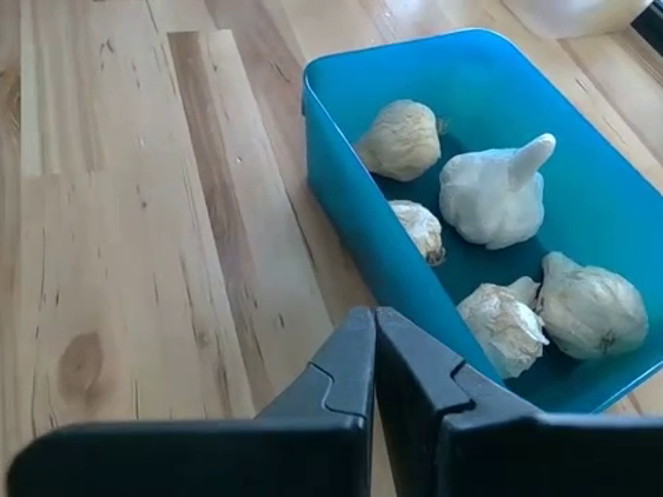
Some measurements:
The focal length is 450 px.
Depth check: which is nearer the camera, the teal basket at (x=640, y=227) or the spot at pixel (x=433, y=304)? Pretty sure it's the spot at pixel (x=433, y=304).
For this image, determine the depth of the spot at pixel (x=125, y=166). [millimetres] That's 243 millimetres.
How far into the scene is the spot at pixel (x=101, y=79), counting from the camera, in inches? That's 10.8 inches.
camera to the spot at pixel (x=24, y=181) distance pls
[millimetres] The camera is 229 millimetres from the spot at pixel (x=24, y=181).
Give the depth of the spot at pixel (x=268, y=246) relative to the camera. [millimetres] I'd say 231 millimetres.
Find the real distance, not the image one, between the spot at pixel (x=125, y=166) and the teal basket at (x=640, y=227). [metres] I get 0.260 metres.
